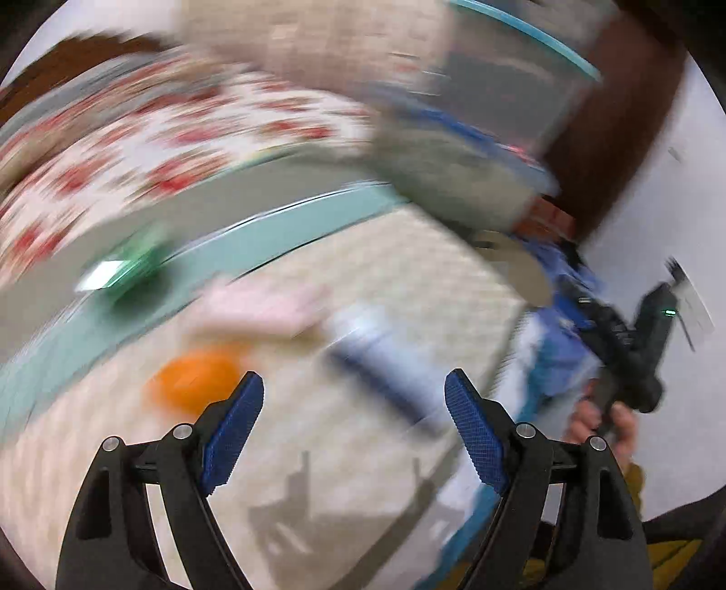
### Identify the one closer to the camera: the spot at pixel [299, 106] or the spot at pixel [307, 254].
the spot at pixel [307, 254]

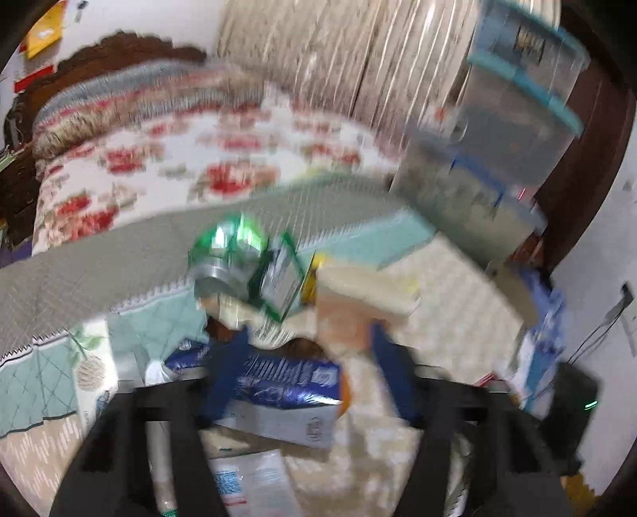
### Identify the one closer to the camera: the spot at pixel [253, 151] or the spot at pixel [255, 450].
the spot at pixel [255, 450]

